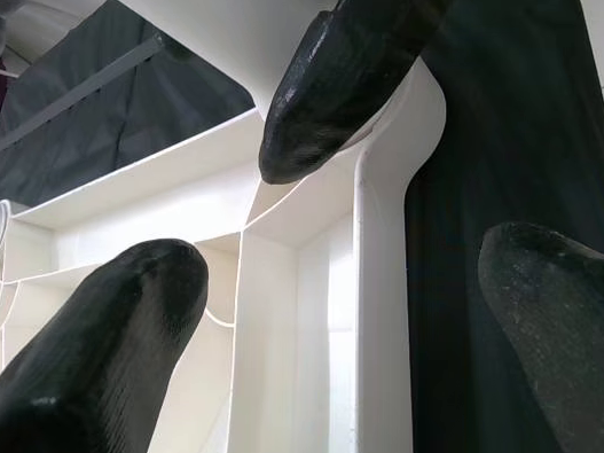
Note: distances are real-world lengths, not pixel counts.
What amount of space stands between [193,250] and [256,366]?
9.8 centimetres

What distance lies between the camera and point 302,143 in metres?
0.13

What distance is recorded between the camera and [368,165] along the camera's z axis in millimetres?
167

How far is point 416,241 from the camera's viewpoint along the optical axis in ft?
0.60

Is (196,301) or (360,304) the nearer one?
(196,301)

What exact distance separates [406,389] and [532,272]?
9.0 centimetres

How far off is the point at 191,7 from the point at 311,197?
0.08 metres

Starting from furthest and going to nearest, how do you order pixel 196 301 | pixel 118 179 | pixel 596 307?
pixel 118 179 → pixel 196 301 → pixel 596 307

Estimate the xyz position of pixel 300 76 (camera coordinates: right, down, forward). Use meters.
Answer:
(0.000, -0.038, 0.116)

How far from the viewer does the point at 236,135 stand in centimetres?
22.9

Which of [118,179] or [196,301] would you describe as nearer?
[196,301]

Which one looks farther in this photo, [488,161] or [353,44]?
[488,161]

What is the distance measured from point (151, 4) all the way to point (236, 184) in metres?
0.13

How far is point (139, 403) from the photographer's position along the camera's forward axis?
0.07m

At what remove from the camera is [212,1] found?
0.447 feet

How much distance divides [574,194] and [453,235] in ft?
0.14

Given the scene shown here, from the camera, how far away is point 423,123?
0.588 ft

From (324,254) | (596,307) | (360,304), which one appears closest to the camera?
(596,307)

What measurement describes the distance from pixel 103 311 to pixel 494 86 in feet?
0.56

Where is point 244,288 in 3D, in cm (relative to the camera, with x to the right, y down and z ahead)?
(-2.2, 2.4, 18.7)

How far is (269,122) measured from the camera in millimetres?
133

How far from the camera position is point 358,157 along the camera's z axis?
0.17 meters

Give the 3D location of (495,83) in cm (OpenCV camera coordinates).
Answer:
(7.8, -5.8, 18.3)
